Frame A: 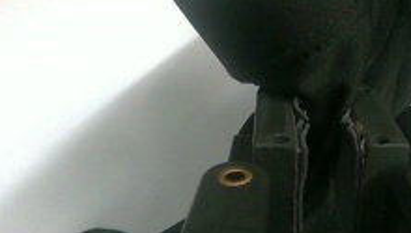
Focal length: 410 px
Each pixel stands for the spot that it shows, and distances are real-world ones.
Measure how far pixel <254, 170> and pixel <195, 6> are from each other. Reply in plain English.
Between pixel <254, 170> and pixel <195, 6>, the distance is 4cm.
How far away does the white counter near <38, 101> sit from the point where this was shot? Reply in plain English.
Along the camera's viewing axis, the white counter near <38, 101> is 25cm out.
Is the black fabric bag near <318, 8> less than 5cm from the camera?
No
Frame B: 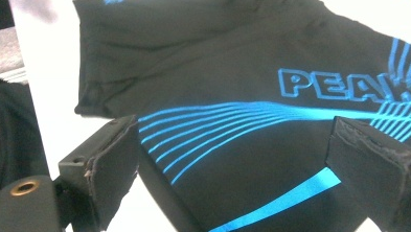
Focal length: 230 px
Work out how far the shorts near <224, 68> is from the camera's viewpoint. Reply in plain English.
In this image, the depth of the shorts near <224, 68> is roughly 24cm.
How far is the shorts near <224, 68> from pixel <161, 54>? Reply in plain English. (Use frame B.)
Pixel <161, 54> lies at a distance from the shorts near <224, 68> of about 8cm.
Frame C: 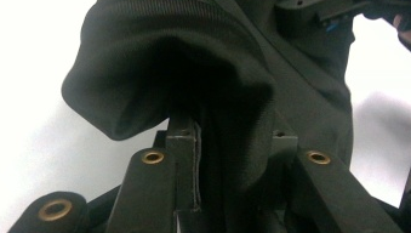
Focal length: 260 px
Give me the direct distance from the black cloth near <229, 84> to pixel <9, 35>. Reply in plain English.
The estimated distance from pixel <9, 35> to the black cloth near <229, 84> is 27cm.
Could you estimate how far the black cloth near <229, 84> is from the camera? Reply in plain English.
Relative to the camera, the black cloth near <229, 84> sits at a depth of 8cm.
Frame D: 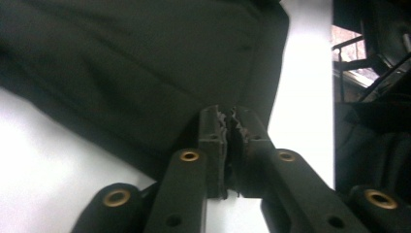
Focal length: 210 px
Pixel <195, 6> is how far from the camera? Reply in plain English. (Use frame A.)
By my estimate, pixel <195, 6> is 10cm from the camera.
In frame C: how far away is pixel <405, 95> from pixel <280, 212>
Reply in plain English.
The distance from pixel <280, 212> to pixel <405, 95> is 41cm.
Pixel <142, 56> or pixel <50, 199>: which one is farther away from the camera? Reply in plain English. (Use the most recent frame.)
As for pixel <142, 56> and pixel <50, 199>, the farther away is pixel <142, 56>.
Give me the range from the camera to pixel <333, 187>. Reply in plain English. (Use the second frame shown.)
Looking through the camera, pixel <333, 187> is about 16cm away.
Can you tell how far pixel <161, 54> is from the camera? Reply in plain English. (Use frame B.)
The camera is separated from pixel <161, 54> by 26cm.
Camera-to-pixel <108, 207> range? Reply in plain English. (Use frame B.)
Pixel <108, 207> appears at a camera distance of 7cm.
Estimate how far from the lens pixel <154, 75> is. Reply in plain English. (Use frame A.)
From where the picture was taken, pixel <154, 75> is about 27cm away.
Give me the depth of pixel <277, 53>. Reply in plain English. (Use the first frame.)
Looking through the camera, pixel <277, 53> is about 9cm away.
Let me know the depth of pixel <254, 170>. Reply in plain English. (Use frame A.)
The depth of pixel <254, 170> is 7cm.
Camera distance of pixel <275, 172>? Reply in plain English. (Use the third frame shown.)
By my estimate, pixel <275, 172> is 8cm from the camera.
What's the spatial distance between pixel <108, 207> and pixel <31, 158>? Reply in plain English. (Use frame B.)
Pixel <108, 207> and pixel <31, 158> sit about 18cm from each other.
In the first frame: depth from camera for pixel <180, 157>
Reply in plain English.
Seen from the camera, pixel <180, 157> lies at a depth of 23cm.
